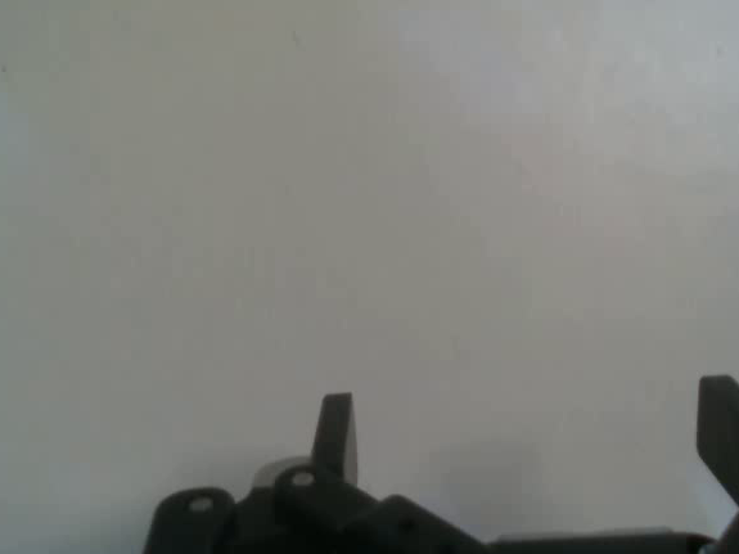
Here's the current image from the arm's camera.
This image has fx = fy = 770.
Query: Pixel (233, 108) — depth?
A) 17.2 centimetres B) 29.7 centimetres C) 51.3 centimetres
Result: B)
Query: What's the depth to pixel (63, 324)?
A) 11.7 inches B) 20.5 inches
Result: A)
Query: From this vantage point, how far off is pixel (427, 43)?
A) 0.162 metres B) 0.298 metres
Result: B)
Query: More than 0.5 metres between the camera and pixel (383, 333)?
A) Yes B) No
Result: B)
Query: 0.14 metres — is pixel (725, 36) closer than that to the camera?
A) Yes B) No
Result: B)
